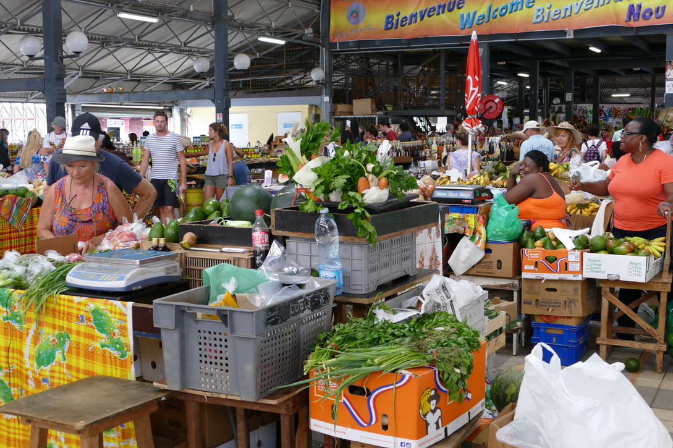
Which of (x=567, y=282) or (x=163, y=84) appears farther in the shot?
(x=163, y=84)

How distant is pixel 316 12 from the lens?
21076 millimetres

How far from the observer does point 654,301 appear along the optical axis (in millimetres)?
6523

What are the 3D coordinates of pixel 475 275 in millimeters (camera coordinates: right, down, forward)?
(1121, 418, 5698)

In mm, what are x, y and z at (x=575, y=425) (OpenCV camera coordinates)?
(768, 647, 2279)

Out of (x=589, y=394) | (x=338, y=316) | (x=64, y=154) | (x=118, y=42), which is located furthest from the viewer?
(x=118, y=42)

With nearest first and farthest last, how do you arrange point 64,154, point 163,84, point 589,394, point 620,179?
point 589,394 < point 64,154 < point 620,179 < point 163,84

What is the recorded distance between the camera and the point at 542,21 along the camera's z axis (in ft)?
49.0

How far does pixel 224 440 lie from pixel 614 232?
3.63 m

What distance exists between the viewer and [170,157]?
29.6 feet

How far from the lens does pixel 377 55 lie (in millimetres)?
19378

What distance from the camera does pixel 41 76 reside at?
2242 cm

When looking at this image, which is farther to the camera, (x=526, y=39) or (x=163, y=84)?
(x=163, y=84)

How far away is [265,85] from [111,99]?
5692 millimetres

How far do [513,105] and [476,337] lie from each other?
1380 inches

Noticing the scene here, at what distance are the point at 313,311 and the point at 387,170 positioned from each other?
2.62 feet

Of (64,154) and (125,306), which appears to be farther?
(64,154)

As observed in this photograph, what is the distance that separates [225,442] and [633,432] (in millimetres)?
1793

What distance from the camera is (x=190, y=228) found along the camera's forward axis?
371 cm

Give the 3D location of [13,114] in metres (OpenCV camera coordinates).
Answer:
(-11.53, -3.93, 25.02)

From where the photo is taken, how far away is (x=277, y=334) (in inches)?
108

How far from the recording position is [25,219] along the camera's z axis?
707cm

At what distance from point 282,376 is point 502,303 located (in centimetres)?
266
